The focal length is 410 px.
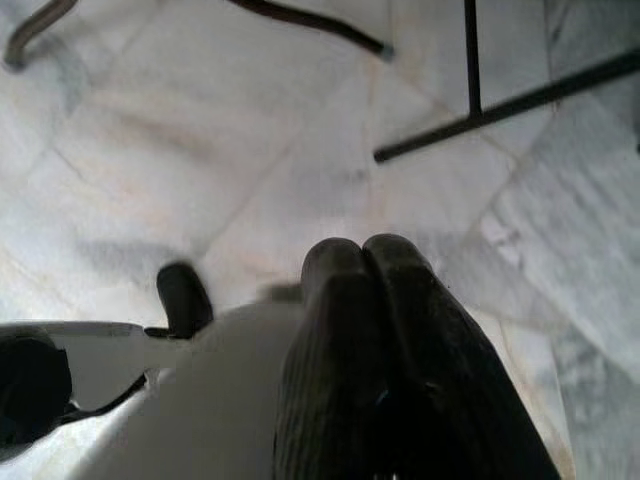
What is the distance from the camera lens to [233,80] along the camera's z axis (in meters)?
0.620

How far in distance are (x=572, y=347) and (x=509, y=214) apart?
0.238 metres

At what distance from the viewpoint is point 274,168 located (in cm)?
64.1

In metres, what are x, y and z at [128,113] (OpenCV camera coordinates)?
(-0.294, -0.190, 0.623)

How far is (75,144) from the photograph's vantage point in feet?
2.056

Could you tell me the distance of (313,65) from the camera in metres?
0.619

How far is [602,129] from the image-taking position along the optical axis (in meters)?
0.644

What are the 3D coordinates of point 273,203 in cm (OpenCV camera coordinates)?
(-7.2, -5.2, 63.7)

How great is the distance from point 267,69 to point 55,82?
330 millimetres

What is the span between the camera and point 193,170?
2.093 feet

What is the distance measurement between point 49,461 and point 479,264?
76.1 centimetres

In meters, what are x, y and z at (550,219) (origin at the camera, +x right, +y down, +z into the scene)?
(0.371, -0.027, 0.644)

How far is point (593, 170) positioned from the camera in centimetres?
64.3

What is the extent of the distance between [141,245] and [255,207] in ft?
0.624

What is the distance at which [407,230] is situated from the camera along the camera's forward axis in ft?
2.098

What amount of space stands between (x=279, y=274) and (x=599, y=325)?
1.701 ft

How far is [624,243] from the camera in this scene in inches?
25.28

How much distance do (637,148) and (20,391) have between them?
33.42 inches
